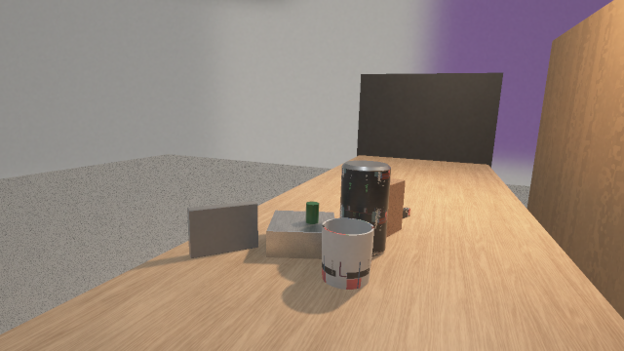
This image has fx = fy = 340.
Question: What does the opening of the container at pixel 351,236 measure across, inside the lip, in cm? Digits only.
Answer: 5.4

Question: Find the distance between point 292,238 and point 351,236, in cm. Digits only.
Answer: 10.8

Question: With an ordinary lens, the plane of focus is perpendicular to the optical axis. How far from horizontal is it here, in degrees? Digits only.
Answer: 79

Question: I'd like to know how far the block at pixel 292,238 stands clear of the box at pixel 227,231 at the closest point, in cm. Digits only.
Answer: 1.6

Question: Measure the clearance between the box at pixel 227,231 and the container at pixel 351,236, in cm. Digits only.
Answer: 11.1

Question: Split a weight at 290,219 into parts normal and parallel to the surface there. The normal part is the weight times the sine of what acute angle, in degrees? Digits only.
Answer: 90

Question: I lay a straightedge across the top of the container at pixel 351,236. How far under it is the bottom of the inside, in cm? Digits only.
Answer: 5.9

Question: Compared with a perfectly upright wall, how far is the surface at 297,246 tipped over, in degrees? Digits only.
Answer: 0

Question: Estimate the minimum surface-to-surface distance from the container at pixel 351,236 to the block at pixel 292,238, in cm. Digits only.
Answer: 2.0

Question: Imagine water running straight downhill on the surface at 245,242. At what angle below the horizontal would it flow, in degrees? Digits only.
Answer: 90

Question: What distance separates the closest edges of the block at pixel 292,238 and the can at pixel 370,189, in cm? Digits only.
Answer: 0.5

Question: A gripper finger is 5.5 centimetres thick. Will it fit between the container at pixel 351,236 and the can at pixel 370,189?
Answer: No.

